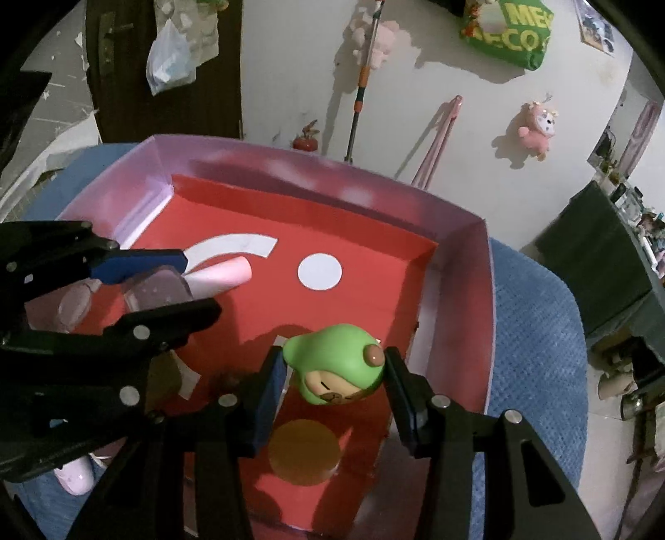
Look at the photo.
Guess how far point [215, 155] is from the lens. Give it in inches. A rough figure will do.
7 in
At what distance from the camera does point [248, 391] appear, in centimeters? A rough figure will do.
8 cm
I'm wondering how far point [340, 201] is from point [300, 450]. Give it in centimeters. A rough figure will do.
17 cm
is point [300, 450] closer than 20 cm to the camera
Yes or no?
Yes
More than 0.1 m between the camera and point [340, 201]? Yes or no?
Yes
